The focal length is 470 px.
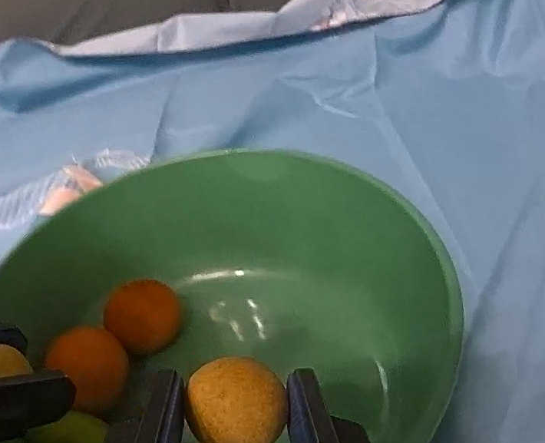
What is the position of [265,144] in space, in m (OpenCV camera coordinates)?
(-0.006, -0.064, 0.393)

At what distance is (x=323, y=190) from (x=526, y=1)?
1.488ft

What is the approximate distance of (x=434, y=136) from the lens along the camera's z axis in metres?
0.394

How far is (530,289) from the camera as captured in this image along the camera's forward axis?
0.253 meters

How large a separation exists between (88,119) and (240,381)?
1.512 ft

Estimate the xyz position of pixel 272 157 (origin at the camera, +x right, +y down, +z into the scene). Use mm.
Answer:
(0, -33, 241)

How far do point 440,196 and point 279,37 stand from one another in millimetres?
318

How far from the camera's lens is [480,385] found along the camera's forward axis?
20.9 centimetres

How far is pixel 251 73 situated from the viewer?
0.513 meters

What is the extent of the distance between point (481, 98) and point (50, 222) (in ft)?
1.384

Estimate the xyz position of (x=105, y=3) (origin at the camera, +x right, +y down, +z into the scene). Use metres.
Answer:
(-0.212, -0.291, 0.547)

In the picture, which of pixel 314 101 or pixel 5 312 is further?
pixel 314 101

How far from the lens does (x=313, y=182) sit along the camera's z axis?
0.233 meters

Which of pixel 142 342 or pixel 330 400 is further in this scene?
pixel 142 342

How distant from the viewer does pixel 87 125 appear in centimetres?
47.9

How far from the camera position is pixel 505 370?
0.701ft

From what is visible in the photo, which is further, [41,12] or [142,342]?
[41,12]

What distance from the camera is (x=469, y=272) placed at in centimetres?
26.8

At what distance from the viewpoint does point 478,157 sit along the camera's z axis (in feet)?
1.205

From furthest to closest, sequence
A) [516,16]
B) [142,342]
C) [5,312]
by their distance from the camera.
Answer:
[516,16] → [142,342] → [5,312]

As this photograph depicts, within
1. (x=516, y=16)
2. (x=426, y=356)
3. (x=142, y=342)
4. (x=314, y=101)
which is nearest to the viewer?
(x=426, y=356)

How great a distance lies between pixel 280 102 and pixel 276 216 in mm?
201
